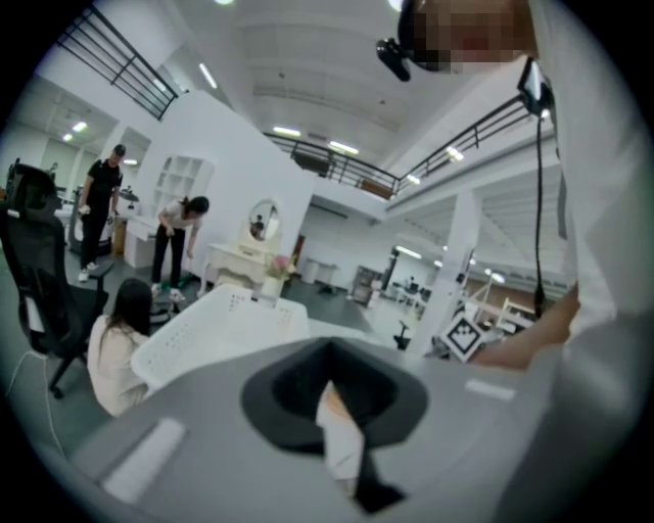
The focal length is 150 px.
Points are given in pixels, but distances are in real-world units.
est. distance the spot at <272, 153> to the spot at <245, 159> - 0.4 m.
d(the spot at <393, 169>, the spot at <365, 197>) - 2.7 m.
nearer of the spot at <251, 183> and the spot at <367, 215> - The spot at <251, 183>.
